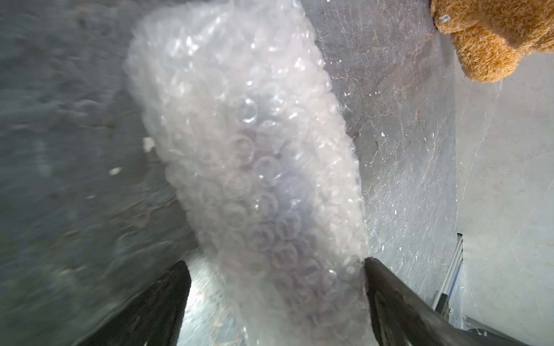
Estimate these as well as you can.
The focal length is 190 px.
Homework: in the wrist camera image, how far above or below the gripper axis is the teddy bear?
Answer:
12.6 centimetres up
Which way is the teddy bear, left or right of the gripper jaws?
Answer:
right
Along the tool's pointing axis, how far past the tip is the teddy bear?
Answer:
26.9 centimetres
